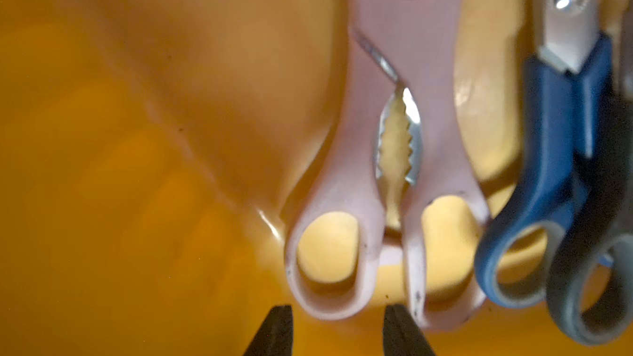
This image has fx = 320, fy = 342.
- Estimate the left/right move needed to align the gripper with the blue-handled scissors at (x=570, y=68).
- 6.1 centimetres right
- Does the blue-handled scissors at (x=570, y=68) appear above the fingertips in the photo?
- yes
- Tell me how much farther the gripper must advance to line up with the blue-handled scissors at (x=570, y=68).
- 2.1 centimetres
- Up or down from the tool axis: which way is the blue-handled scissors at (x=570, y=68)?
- up
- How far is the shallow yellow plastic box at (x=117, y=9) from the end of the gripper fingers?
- 10.0 centimetres
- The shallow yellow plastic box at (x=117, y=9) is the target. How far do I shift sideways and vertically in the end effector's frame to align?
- 5.4 centimetres left, then 8.1 centimetres up
